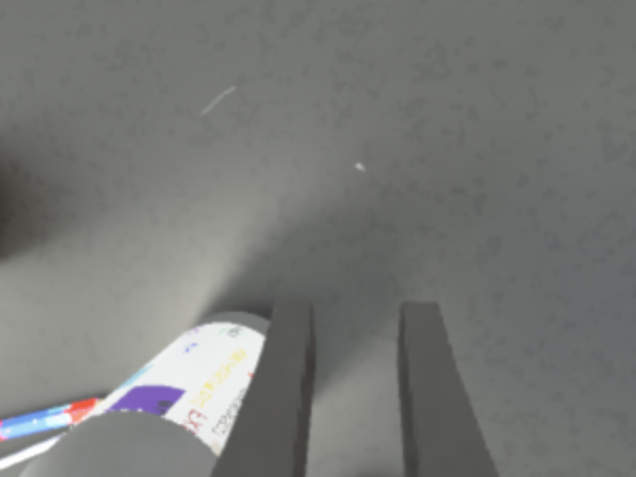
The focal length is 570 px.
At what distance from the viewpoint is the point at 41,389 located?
0.857 feet

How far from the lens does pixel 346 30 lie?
208mm

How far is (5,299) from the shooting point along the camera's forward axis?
25.6cm

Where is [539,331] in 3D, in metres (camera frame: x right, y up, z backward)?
(0.086, -0.036, -0.214)

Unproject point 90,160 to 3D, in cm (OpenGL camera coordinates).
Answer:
(-9.1, 3.1, -23.6)

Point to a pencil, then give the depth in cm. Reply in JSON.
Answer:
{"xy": [13, 427], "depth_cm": 25.8}

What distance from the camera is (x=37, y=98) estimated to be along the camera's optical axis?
236 millimetres

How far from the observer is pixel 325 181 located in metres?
0.220

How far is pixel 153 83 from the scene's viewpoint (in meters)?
0.225

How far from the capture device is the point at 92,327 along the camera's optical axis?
0.822ft

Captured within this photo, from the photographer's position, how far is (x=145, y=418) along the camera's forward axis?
0.149 m
